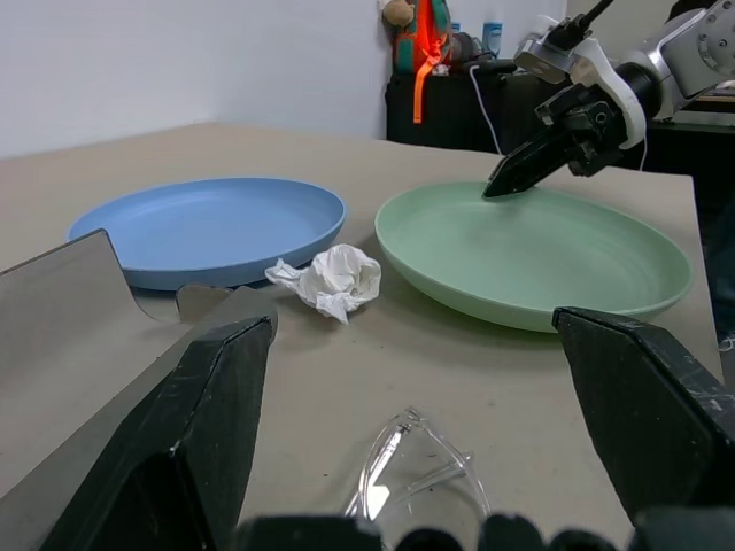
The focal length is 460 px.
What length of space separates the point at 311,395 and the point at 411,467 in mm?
55

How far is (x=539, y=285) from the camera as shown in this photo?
28.1 cm

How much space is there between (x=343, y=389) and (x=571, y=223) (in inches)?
9.34

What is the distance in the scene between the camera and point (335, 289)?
243mm

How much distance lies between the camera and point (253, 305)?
20.6cm

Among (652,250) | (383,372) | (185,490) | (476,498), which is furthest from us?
(652,250)

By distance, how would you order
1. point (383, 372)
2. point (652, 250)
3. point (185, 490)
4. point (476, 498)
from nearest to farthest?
point (185, 490) → point (476, 498) → point (383, 372) → point (652, 250)

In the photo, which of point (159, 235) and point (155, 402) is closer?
point (155, 402)

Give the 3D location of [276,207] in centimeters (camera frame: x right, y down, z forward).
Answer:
(-7.6, -6.1, 38.5)

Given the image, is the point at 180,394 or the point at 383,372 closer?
the point at 180,394

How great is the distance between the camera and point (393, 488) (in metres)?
0.154

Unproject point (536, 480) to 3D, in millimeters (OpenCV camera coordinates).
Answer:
(60, 71, 158)

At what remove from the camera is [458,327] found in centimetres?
24.3

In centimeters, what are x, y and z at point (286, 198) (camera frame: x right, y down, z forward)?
(-7.1, -7.2, 40.2)

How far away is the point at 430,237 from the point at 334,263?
10.6cm

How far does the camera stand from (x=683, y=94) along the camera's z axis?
0.328 meters

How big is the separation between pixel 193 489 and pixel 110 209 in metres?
0.340

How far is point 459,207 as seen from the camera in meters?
0.379

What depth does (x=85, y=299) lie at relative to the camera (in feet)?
0.692

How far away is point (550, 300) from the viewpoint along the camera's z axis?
0.265m

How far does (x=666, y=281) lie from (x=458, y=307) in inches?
5.22

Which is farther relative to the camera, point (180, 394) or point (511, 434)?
point (511, 434)

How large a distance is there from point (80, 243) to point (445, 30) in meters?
1.146
